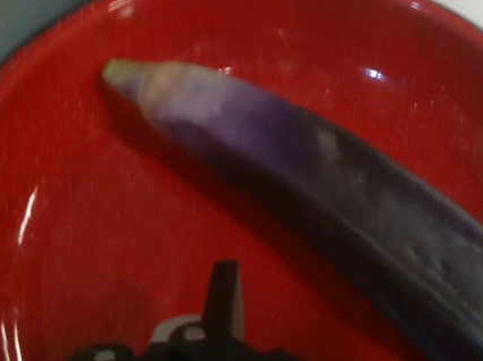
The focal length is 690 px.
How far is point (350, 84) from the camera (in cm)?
28.8
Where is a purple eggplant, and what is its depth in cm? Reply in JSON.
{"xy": [425, 262], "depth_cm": 22.2}
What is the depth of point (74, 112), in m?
0.25
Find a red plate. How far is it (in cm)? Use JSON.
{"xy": [69, 234], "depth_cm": 23.5}
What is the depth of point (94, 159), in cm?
24.8
